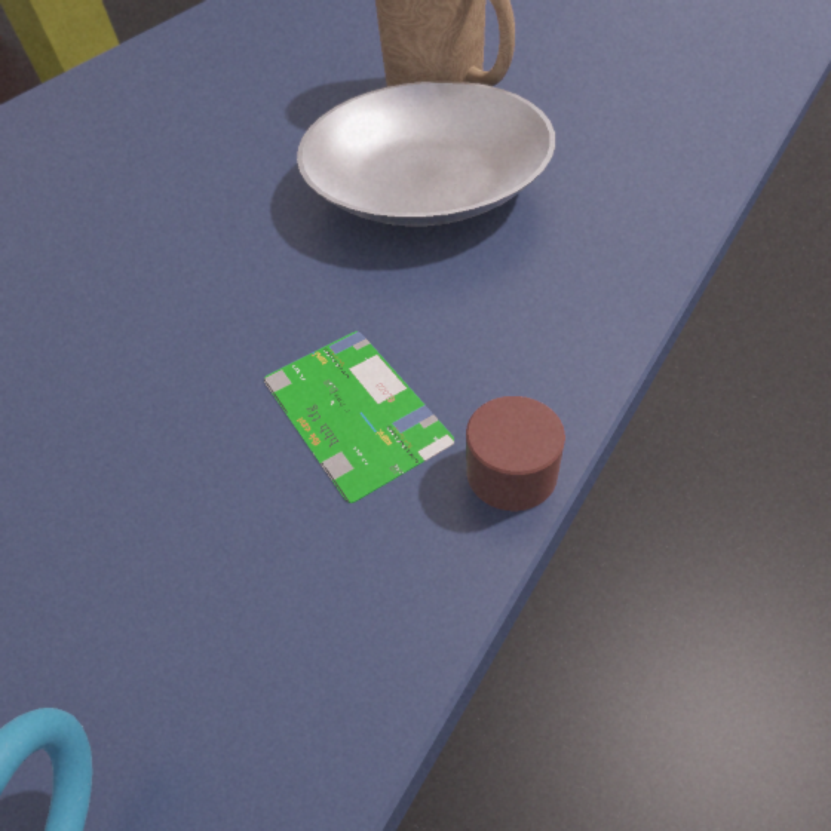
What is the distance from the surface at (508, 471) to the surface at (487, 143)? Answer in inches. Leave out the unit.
10.5
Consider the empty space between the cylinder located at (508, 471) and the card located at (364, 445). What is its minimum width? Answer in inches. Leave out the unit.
0.4
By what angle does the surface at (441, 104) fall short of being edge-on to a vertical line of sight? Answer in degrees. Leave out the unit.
45
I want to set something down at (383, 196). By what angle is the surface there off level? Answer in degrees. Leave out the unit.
0
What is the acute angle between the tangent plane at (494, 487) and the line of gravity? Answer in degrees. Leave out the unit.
0
